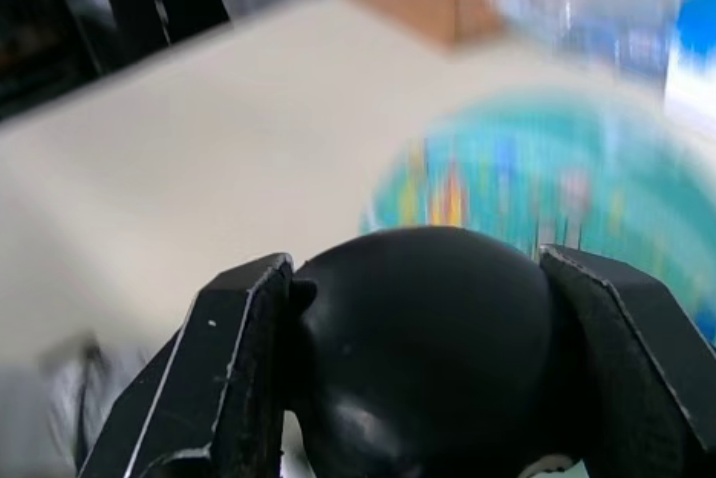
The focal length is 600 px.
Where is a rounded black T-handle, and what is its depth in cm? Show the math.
Position in the image: (436, 377)
Opposite edges: (289, 379), (580, 379)
Apparent span = 580 - 289 = 291 px
Actual span ≈ 3.8 cm
Distance from the camera = focal length · actual span / apparent span = 600 · 3.8 / 291 = 7.8 cm
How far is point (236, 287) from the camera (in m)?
0.078
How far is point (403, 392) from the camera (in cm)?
7.2
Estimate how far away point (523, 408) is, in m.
0.071
